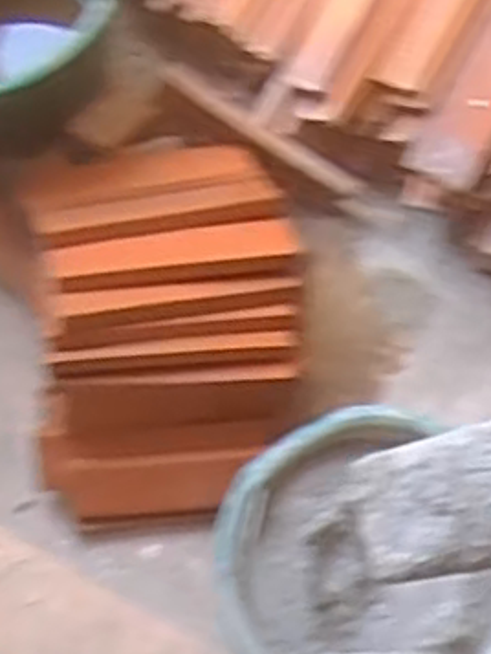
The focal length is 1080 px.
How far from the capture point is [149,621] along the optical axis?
3.455ft

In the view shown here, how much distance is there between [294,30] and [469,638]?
0.620 meters

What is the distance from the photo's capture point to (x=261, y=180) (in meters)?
1.085

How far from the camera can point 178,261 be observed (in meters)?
0.998

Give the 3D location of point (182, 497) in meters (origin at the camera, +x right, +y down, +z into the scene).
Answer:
(-0.064, 0.171, 1.068)

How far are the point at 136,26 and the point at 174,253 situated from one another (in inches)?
12.68

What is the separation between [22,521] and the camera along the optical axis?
41.90 inches

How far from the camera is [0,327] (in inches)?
45.04

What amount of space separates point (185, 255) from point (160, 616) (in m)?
0.369

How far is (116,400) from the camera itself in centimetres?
106.0

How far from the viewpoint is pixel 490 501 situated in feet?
2.276

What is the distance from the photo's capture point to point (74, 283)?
0.977m

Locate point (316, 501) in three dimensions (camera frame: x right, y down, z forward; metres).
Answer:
(0.062, 0.156, 0.964)

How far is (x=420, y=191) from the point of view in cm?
110.1

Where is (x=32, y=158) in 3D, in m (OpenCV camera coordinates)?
(-0.227, -0.178, 1.141)
